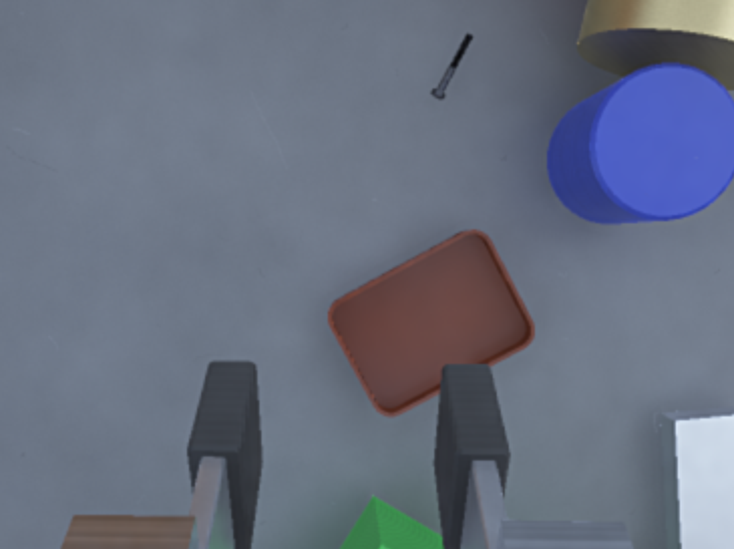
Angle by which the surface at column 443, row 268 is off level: 0°
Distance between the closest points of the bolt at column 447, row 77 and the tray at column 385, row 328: 5 cm
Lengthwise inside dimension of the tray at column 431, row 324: 6 cm
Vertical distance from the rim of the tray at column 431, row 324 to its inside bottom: 1 cm
